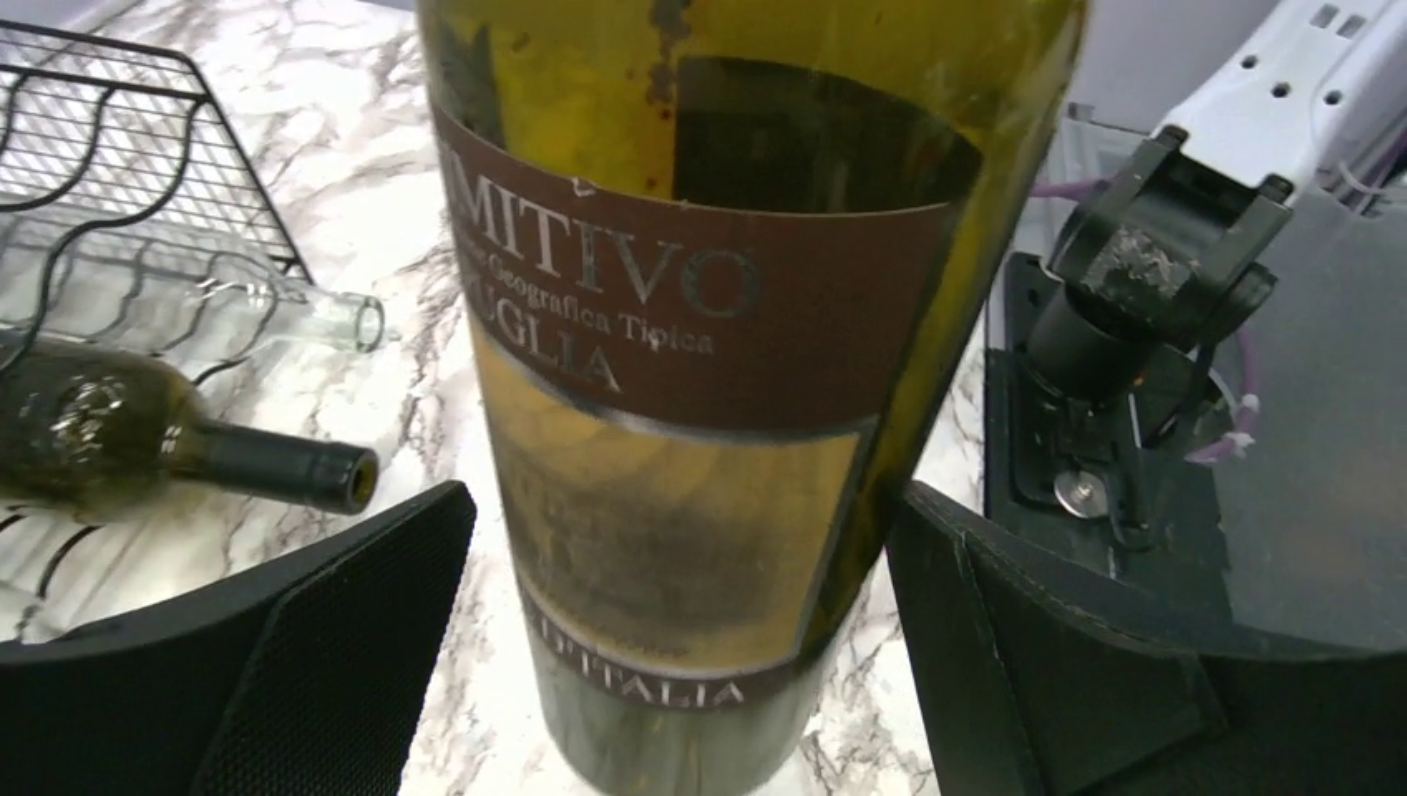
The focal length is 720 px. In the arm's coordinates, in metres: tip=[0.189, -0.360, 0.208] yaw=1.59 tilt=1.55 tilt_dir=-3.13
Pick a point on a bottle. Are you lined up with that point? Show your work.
Bottle: pixel (740, 166)
Where the gripper would land if lowered straight down: (654, 739)
Offset right in the image ~ 0.003 m
Offset up in the image ~ -0.023 m, ignoring height (the point only appears above the landing spot because of the viewpoint)
Image right, in the arm's axes = (cos(yaw), sin(yaw)) = (cos(1.59), sin(1.59)) = (-0.019, 1.000)
Image up, in the arm's axes = (-sin(yaw), cos(yaw)) = (-1.000, -0.019)
Move = offset right * image right + offset up * image up = 0.003 * (-0.019, 1.000) + (-0.023) * (-1.000, -0.019) = (0.023, 0.003) m
Target = tip + move = (0.189, -0.360) + (0.023, 0.003) = (0.212, -0.357) m
Length of the move = sqrt(0.023**2 + 0.003**2) = 0.023 m
Lined up (within 0.02 m)? 0.023 >= 0.02, so no
